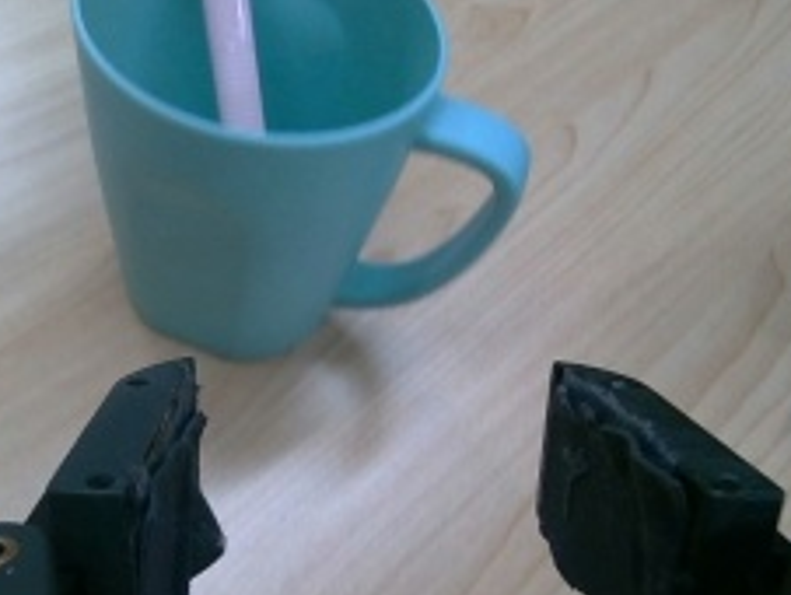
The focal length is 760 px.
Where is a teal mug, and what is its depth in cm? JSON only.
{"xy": [243, 208], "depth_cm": 18.2}
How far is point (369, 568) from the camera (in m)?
0.219
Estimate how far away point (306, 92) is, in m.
0.227
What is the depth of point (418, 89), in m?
0.190
